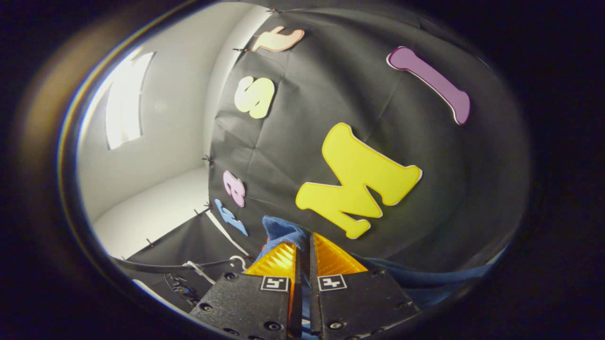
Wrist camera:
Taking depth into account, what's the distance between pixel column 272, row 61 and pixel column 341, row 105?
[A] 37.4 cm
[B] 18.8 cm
A
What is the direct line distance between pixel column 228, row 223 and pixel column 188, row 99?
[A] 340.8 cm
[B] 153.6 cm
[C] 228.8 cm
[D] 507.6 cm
B
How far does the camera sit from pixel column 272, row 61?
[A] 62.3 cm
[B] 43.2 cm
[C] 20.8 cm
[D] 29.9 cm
B
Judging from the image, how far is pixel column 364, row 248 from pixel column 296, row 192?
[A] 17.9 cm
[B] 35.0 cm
B
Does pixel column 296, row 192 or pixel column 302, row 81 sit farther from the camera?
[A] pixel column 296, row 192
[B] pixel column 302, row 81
A
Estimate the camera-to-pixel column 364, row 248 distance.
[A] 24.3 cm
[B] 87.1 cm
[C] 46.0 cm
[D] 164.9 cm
C
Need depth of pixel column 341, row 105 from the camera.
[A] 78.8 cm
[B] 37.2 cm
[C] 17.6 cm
B
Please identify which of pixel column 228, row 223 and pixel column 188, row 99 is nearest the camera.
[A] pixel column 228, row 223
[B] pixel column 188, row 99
A
